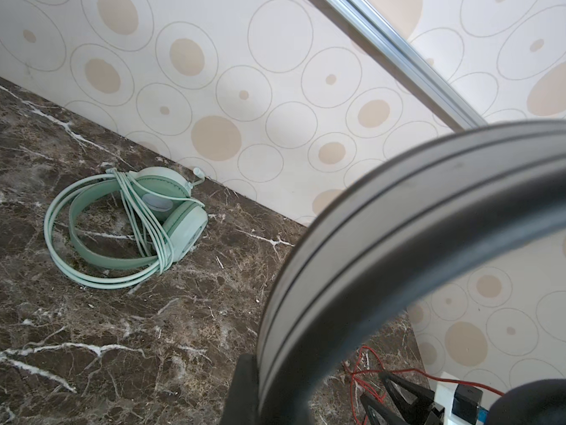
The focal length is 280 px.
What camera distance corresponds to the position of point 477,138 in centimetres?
6.9

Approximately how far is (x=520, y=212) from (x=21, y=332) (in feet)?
1.539

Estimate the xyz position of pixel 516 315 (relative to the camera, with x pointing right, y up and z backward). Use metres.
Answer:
(0.574, -0.238, -0.750)

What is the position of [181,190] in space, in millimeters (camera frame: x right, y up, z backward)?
(-172, 35, -465)

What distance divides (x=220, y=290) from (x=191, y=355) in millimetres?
118

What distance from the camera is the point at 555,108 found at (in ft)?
1.831

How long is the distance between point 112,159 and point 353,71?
1.518 feet

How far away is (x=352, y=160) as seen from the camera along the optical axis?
2.111 feet

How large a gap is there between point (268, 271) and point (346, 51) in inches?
16.47

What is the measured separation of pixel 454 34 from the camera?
456 mm

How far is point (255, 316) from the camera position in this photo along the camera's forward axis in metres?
0.544

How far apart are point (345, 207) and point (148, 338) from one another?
1.426 ft

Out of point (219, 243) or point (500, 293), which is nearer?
point (219, 243)

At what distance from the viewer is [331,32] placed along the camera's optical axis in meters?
0.448

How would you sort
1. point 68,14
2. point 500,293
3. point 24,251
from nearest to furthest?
1. point 24,251
2. point 68,14
3. point 500,293

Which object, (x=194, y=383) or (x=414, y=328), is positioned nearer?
(x=194, y=383)

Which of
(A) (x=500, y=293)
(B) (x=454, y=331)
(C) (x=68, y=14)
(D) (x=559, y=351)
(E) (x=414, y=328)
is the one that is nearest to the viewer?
(C) (x=68, y=14)

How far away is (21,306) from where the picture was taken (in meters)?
0.335

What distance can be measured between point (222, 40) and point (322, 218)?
464 millimetres

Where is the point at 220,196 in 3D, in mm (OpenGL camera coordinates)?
(-145, 34, -643)

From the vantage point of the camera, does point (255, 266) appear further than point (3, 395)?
Yes

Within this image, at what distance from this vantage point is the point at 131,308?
416 millimetres

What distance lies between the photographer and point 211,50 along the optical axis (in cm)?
46.0
